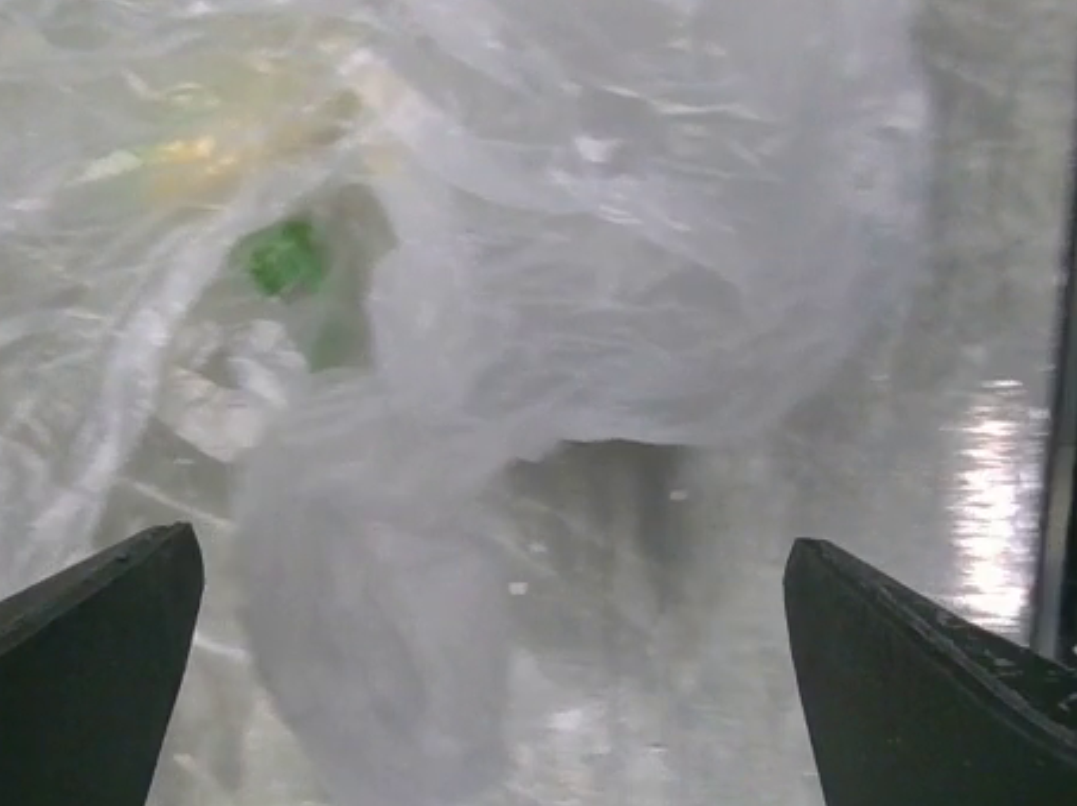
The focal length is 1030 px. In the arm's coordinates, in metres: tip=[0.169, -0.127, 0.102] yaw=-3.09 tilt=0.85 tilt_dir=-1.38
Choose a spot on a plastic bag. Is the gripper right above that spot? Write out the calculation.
Plastic bag: at (348, 174)
Spot straight below the gripper: (572, 493)
Offset right in the image ≈ -0.053 m
Offset up in the image ≈ 0.075 m
Image right, in the arm's axes = (cos(yaw), sin(yaw)) = (cos(-3.09), sin(-3.09)) = (-0.999, -0.052)
Image up, in the arm's axes = (-sin(yaw), cos(yaw)) = (0.052, -0.999)
Move = offset right × image right + offset up × image up = -0.053 × (-0.999, -0.052) + 0.075 × (0.052, -0.999) = (0.057, -0.072) m
New position = tip + move = (0.169, -0.127) + (0.057, -0.072) = (0.226, -0.199) m
Length of the move = √(0.057² + (-0.072)²) = 0.092 m
Lined up (within 0.02 m)? 0.092 ≥ 0.02, so no
